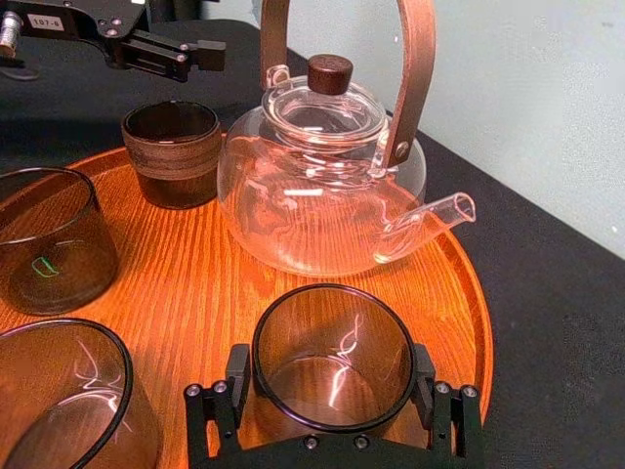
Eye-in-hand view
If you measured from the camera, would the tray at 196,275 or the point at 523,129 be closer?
the tray at 196,275

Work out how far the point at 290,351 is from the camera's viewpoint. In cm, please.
19.5 centimetres

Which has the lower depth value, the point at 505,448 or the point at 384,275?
the point at 505,448

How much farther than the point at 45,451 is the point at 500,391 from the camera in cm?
4.4 centimetres

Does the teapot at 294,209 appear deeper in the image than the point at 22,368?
yes

